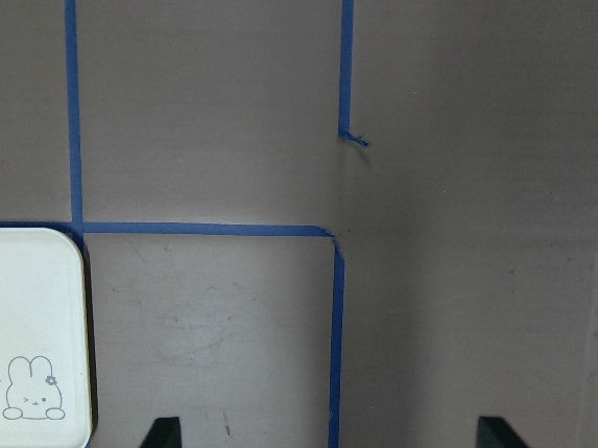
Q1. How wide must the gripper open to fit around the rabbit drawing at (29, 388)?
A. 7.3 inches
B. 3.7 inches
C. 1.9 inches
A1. C

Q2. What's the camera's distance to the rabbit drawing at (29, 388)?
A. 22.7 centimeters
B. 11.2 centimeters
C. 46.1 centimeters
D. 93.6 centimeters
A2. C

